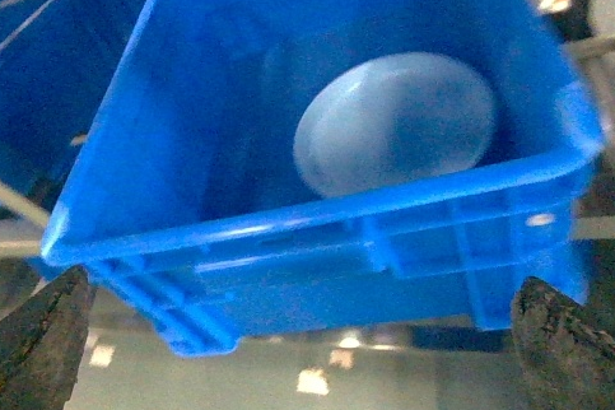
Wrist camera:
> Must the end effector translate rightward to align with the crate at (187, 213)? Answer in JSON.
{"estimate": false}
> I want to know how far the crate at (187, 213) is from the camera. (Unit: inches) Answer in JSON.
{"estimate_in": 19.5}
